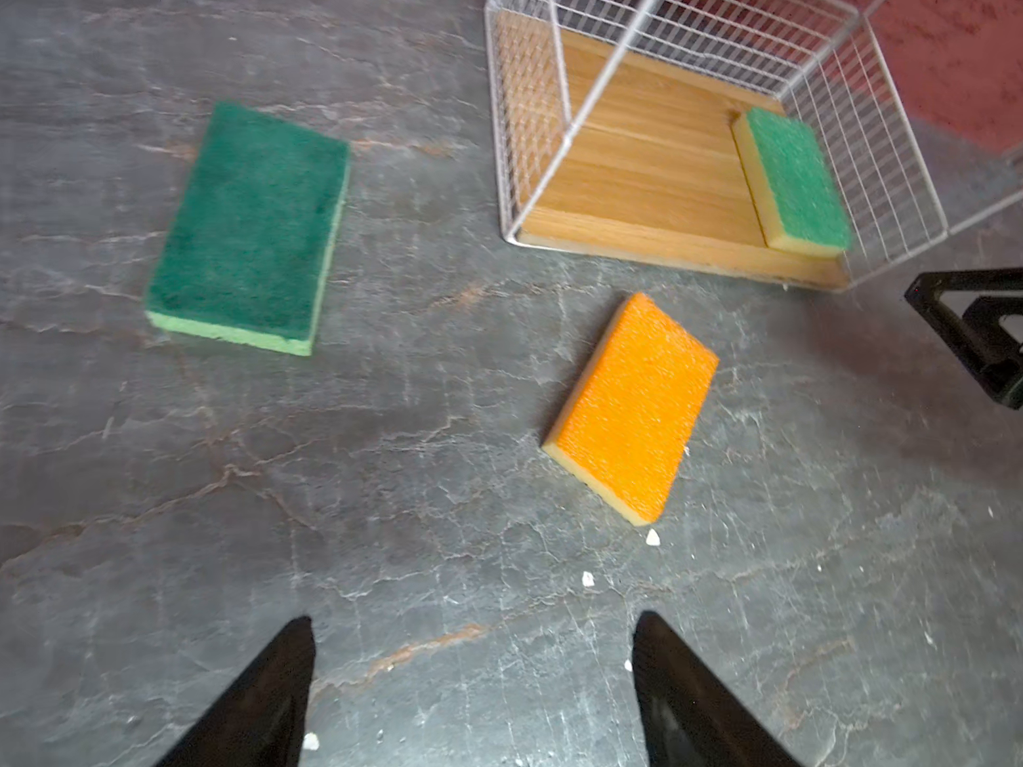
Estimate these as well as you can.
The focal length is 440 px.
How far does the dark green sponge at [251, 228] extend at its longest in centimetres? Answer: ~11.8 cm
Determine the physical width of the orange sponge at [632, 405]. In centimetres, please. Answer: ~7.3 cm
Between the dark green sponge at [251, 228] and the orange sponge at [632, 405], which is at greater depth? Answer: the orange sponge
how far is it the dark green sponge at [251, 228] to the orange sponge at [632, 405]
In centimetres, please. Answer: ~21.7 cm
